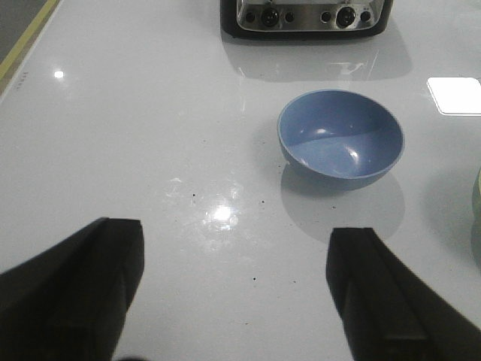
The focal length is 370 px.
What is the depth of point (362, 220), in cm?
39.6
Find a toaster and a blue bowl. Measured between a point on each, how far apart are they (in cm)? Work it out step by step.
Toaster: at (249, 19), depth ≈ 57.0 cm
Blue bowl: at (341, 141), depth ≈ 46.0 cm
Gap across the image ≈ 22.4 cm
Depth gap = 57.0 - 46.0 = 11.0 cm
Distance = √(gap across the image² + depth gap²) = √(22.4² + 11.0²) = 25.0 cm
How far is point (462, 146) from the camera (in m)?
0.461
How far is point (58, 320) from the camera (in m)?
0.073
